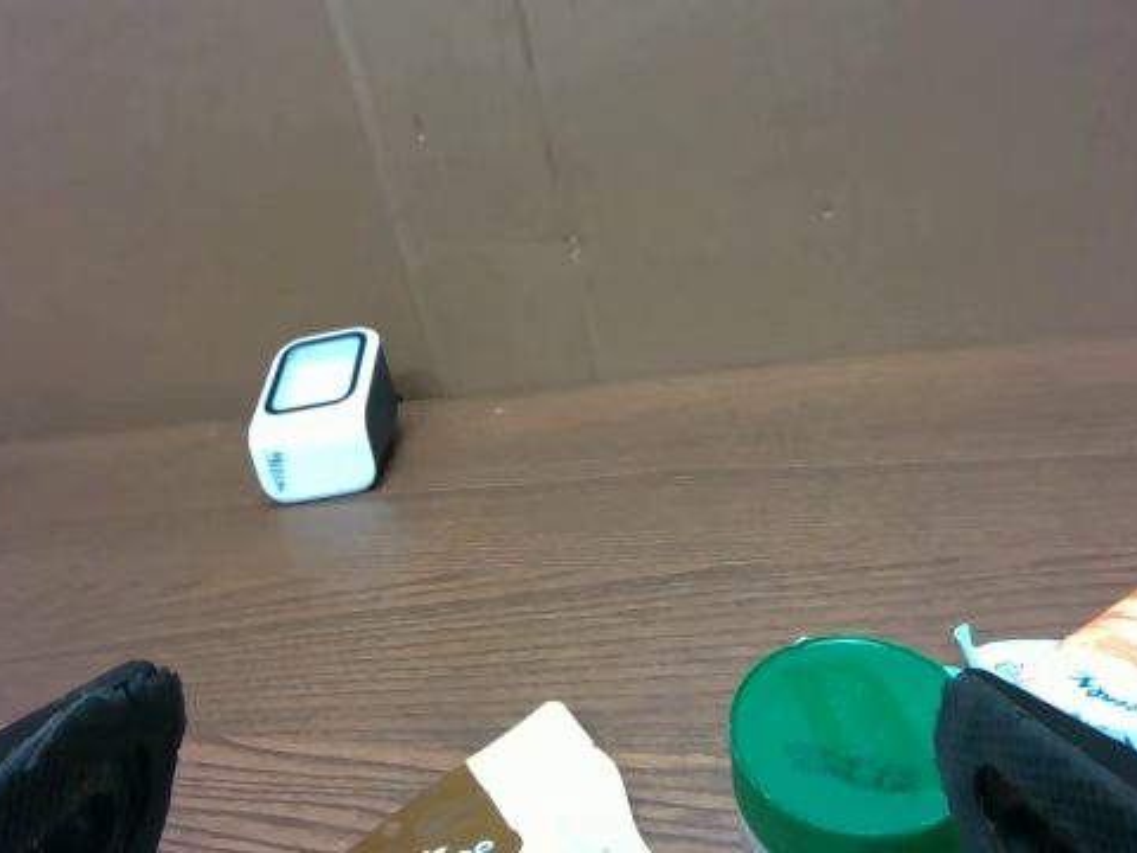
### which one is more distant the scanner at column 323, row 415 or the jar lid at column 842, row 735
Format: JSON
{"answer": "scanner"}

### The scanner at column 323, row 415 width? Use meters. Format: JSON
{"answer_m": 0.119}

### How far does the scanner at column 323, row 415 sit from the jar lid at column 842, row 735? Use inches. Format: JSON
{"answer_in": 17.2}

